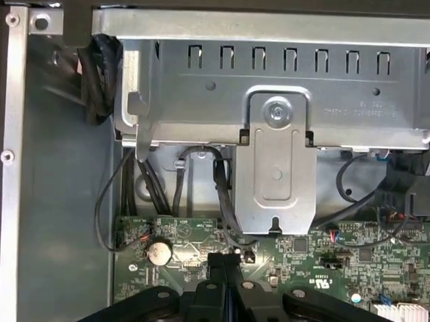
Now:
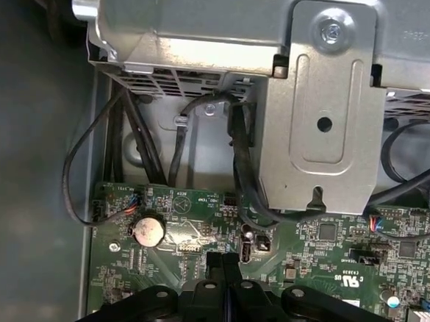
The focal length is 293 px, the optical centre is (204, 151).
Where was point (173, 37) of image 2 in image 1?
[172, 122]
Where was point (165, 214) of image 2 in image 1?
[171, 238]
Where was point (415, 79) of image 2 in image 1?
[336, 139]
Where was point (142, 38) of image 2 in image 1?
[152, 126]
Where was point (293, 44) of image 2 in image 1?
[251, 123]
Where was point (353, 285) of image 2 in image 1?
[324, 287]
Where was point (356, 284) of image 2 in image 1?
[327, 286]
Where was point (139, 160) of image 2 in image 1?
[148, 196]
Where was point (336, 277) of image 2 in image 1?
[310, 281]
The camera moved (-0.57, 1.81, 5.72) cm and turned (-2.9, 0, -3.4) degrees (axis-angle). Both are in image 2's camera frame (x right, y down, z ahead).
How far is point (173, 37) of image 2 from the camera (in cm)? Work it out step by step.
Same point in image 1: (172, 122)
Lens distortion: small
Corrected for the turn = (172, 122) rotated by (2.9, 0, 3.4) degrees = (174, 105)
Shift in y = 105 - 37 = 68 px
Pixels from centre = 105 - 151 = -46 px
Depth = (focal length × move down - pixels from centre × move ahead) / shift = (293 × 1.81 - (-46) × 5.72) / 68 = (530.33 - (-263.12)) / 68 = 793.45 / 68 = 11.7 cm
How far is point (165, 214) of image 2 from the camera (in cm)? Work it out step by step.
Same point in image 1: (171, 238)
Lens distortion: small
Corrected for the turn = (171, 238) rotated by (2.9, 0, 3.4) degrees = (167, 220)
Shift in y = 220 - 214 = 6 px, too small to triangulate
Depth ≈ 20.0 cm
